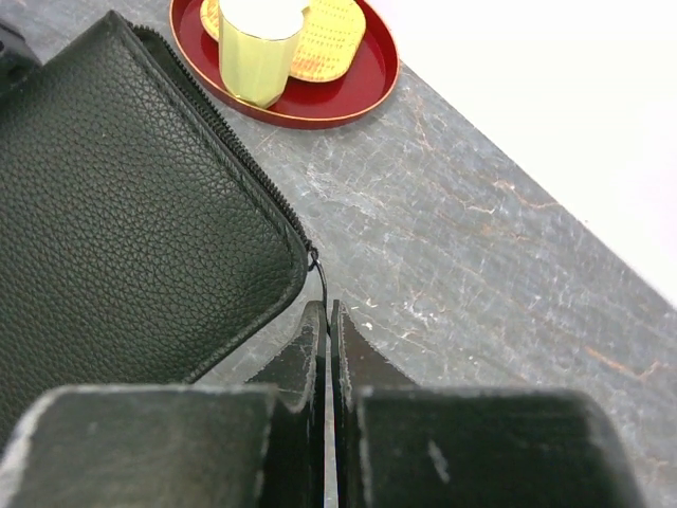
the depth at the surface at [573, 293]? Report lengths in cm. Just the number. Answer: 52.1
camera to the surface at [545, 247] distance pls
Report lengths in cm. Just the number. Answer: 54.1
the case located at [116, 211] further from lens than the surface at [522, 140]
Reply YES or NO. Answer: NO
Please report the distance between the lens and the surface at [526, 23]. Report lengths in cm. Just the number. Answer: 51.4
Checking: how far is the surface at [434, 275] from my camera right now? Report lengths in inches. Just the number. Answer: 18.6
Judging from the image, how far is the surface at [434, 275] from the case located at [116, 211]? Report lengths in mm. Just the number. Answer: 391
